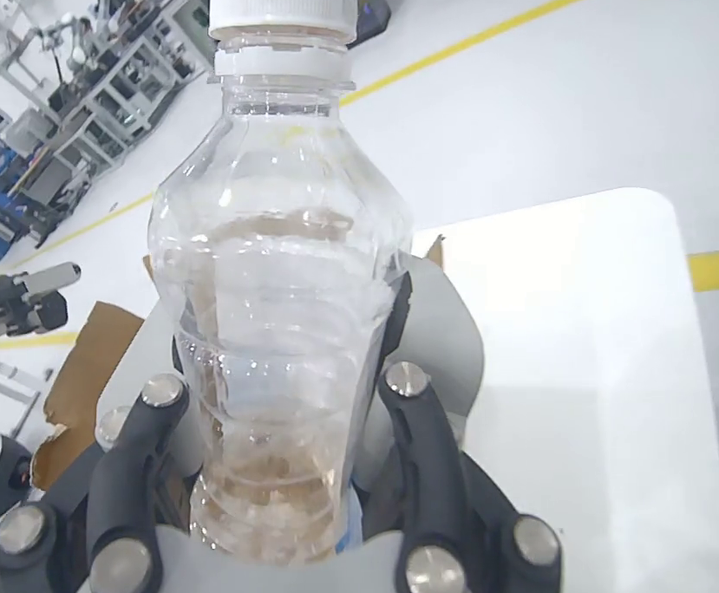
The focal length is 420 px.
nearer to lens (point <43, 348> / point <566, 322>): Point <566, 322>
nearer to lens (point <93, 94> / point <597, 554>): Point <597, 554>
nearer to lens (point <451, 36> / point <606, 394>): Point <606, 394>
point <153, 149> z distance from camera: 4.1 m
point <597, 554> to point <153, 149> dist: 4.8 m
